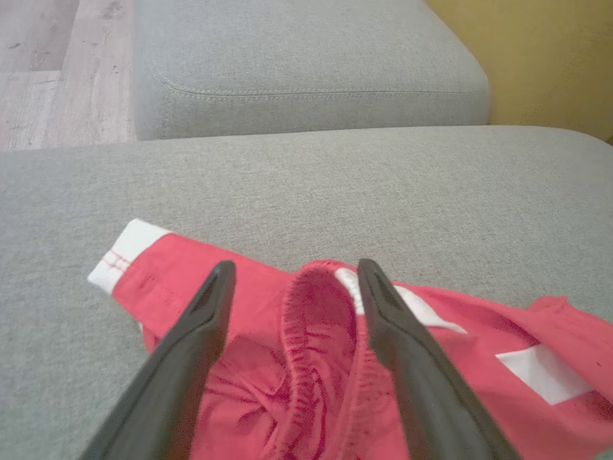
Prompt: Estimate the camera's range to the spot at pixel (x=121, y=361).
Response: Looks like 16.0 centimeters.

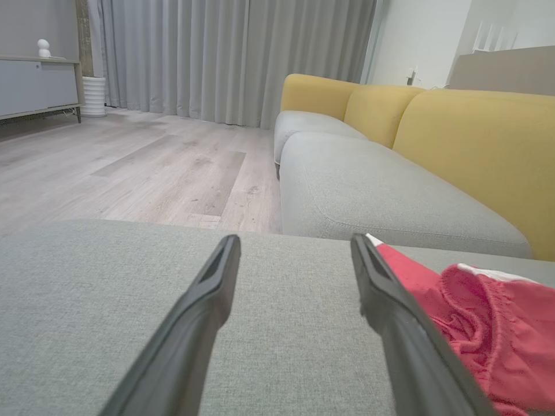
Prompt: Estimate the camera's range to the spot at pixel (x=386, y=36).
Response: Looks like 278.1 centimeters.

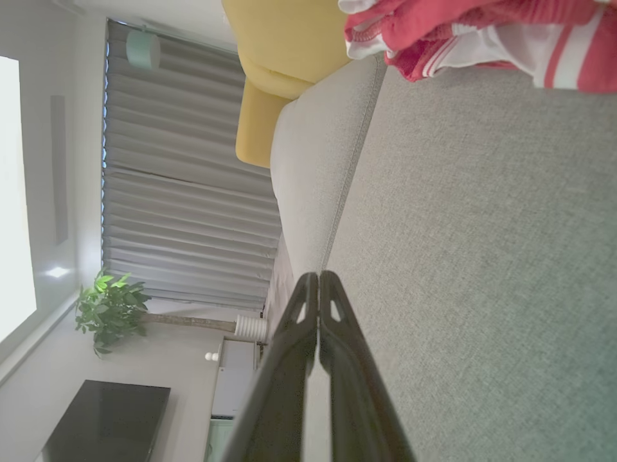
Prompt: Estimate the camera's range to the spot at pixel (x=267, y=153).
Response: Looks like 289.5 centimeters.

